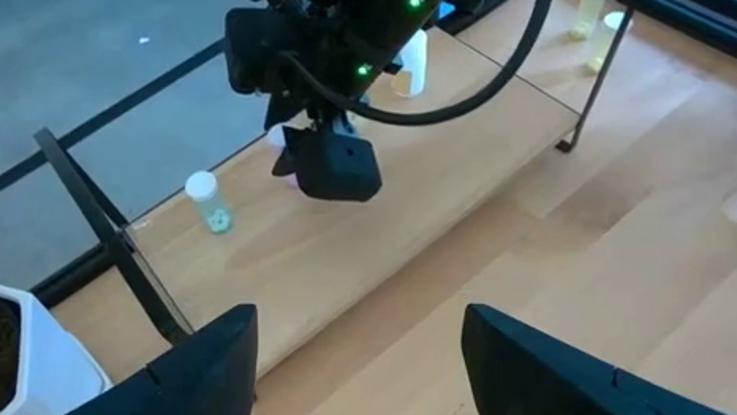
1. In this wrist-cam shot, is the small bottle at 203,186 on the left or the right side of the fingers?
Left.
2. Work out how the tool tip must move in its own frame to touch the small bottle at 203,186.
Left by 0.101 m, down by 0.044 m, forward by 0.317 m.
